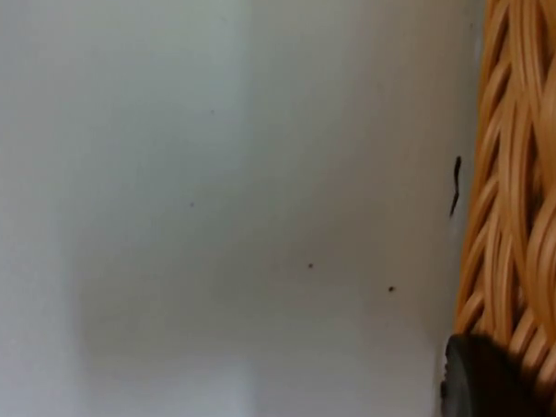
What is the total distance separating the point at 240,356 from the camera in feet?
0.375

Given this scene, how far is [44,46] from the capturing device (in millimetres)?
94

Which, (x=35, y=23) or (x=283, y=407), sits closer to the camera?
(x=35, y=23)

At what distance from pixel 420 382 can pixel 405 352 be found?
0.39 inches

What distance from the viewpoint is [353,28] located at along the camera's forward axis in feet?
0.364

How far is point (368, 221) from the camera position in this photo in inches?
4.60

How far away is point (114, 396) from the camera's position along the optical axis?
112 millimetres

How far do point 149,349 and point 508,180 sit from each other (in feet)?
0.248

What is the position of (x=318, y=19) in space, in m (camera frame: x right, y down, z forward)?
(0.008, -0.036, 0.108)

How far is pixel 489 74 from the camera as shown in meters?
0.108

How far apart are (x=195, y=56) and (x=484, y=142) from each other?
0.057 metres

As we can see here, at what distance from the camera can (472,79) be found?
121 mm

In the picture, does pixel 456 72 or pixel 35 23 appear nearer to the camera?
pixel 35 23

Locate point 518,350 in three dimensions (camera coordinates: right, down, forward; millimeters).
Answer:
(44, 26, 103)

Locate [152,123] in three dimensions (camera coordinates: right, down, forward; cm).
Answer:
(-2.3, -1.5, 10.3)

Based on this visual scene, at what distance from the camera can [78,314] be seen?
0.348 ft

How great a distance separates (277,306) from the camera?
114 millimetres

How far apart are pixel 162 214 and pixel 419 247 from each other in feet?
0.182

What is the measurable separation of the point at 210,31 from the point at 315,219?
0.132 ft
